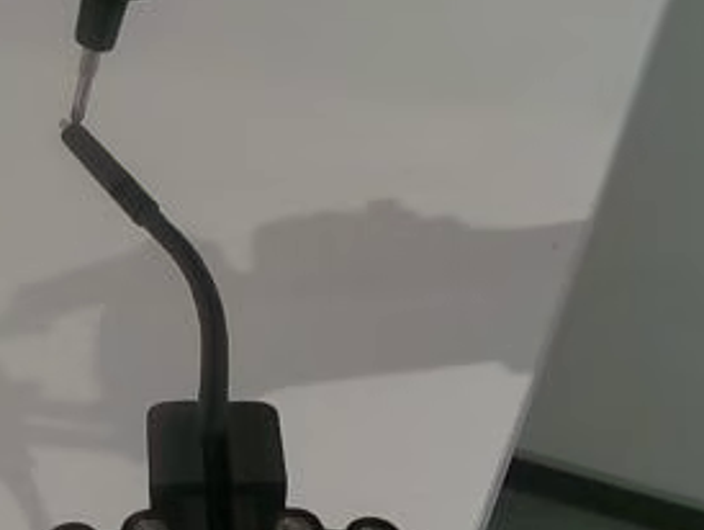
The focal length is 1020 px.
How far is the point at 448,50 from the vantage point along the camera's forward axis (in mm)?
457

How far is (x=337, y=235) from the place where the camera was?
0.37 m

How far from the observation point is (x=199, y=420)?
15.7 cm

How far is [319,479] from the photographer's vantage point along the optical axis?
0.938 feet

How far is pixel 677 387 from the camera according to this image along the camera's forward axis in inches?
42.01

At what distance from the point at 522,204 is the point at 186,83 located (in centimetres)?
15.6

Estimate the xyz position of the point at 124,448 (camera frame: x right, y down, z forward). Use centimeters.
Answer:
(-6.8, 5.5, 29.5)

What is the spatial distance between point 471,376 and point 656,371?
796 mm

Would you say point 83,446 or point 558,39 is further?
point 558,39

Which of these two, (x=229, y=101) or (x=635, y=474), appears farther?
(x=635, y=474)

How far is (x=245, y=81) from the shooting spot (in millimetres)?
442

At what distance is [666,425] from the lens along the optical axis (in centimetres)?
110.0

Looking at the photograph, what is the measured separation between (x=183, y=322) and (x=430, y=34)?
0.652ft

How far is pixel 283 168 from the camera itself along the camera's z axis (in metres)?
0.40

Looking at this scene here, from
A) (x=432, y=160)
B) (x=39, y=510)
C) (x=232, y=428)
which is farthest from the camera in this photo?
(x=432, y=160)

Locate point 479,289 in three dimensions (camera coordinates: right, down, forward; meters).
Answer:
(0.041, 0.009, 0.345)

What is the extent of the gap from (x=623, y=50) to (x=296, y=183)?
157 millimetres

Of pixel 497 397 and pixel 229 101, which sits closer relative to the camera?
pixel 497 397

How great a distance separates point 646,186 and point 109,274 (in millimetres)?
694

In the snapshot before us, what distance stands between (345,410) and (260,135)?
147 millimetres

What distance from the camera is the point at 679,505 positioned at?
3.949ft

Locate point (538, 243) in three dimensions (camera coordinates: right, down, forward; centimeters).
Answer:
(6.2, -0.7, 36.2)

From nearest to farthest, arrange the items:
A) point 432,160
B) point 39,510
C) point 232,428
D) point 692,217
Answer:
point 232,428, point 39,510, point 432,160, point 692,217
